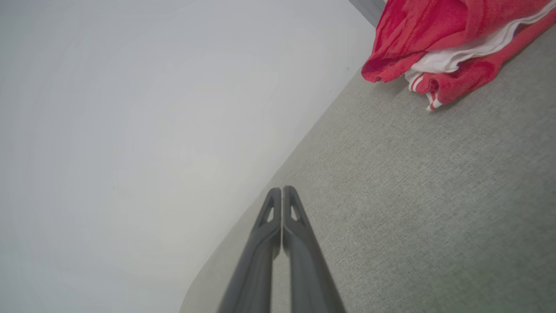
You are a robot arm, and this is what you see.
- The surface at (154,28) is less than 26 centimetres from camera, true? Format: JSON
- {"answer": false}
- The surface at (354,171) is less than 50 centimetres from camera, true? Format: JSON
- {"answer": true}
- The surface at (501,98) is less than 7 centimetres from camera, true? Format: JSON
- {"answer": false}
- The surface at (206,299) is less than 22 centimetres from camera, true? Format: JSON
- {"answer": false}
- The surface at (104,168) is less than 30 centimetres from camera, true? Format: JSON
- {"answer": false}
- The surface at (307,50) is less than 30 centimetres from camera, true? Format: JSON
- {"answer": false}
